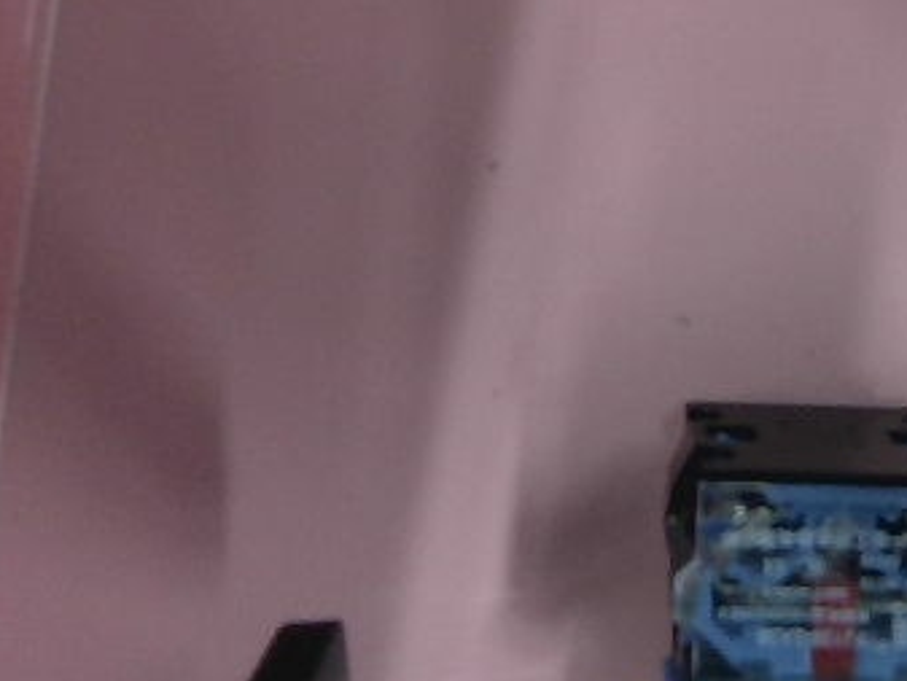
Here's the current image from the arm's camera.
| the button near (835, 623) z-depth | 141 mm. |
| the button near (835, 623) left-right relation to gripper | Right. |
